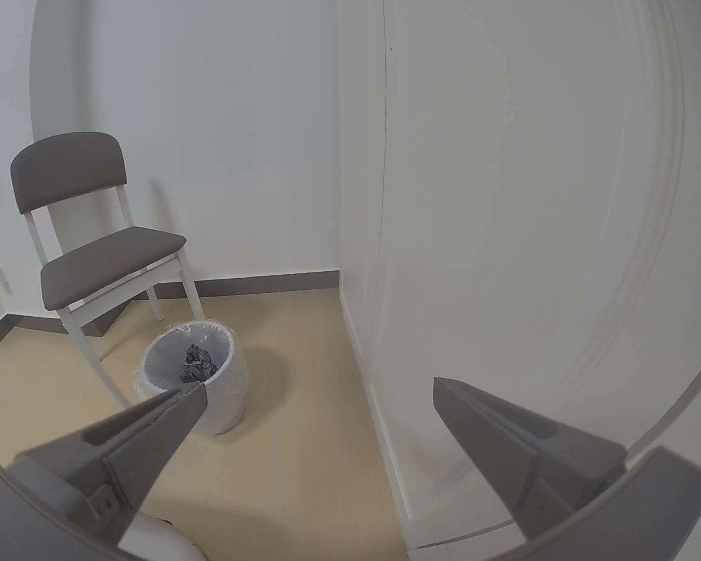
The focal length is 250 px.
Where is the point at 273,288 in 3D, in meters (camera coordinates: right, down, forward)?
(-0.359, 0.042, 1.117)

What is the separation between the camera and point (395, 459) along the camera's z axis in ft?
1.37

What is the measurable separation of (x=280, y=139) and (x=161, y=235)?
1.787 feet

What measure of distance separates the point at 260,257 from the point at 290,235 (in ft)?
0.56

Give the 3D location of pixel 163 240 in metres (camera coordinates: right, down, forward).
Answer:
(-0.488, -0.098, 0.530)

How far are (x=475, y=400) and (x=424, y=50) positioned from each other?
0.993ft

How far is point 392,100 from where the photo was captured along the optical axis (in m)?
0.29

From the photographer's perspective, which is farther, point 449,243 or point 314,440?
point 314,440

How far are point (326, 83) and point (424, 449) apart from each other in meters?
1.05

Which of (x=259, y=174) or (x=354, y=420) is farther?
(x=259, y=174)

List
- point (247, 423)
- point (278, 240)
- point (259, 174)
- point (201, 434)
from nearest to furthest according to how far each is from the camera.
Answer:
point (201, 434)
point (247, 423)
point (259, 174)
point (278, 240)

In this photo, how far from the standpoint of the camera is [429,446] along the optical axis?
29.3cm

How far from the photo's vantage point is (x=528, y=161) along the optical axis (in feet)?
0.42

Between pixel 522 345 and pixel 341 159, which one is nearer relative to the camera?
pixel 522 345

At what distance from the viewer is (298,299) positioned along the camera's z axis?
109.6 centimetres

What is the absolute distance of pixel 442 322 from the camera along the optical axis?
258mm

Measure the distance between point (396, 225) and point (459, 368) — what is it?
0.695ft

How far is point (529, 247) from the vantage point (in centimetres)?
14.2

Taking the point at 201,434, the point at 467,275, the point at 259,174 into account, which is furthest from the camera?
the point at 259,174

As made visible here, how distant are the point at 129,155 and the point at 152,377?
868mm

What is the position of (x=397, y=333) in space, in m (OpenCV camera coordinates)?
(0.074, 0.083, 0.389)

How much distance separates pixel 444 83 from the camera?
18.2 cm

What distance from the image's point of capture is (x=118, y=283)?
1.394 ft
